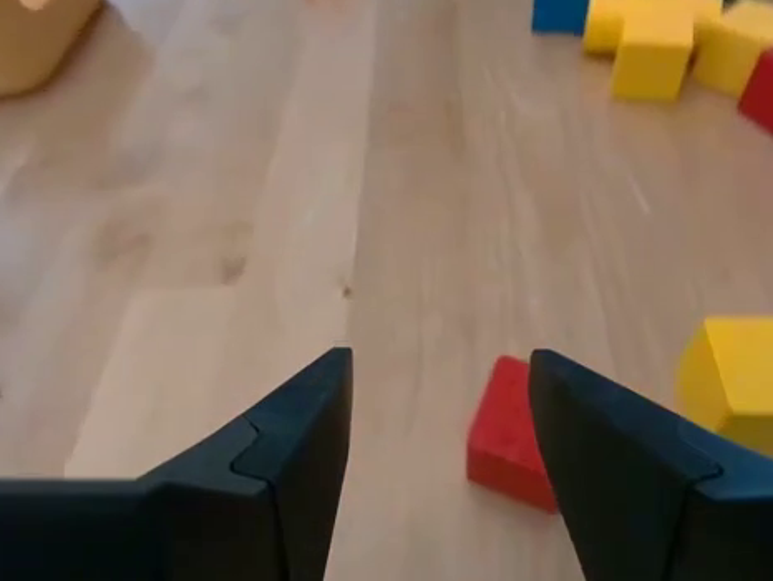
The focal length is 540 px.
how much sideways and how much vertical for the gripper to target the red cube @ x=508, y=432
I need it in cm.
=> right 2.1, down 2.9
Give me the depth of the yellow cube @ x=765, y=379. I need it in cm.
=> 14.0
Lateral offset, tool tip to the yellow cube @ x=765, y=379? I need it in cm.
=> right 8.8
How far in the gripper's pointing direction does the red cube @ x=508, y=432 lie beyond the fingertips? I need it in cm.
=> 2.4
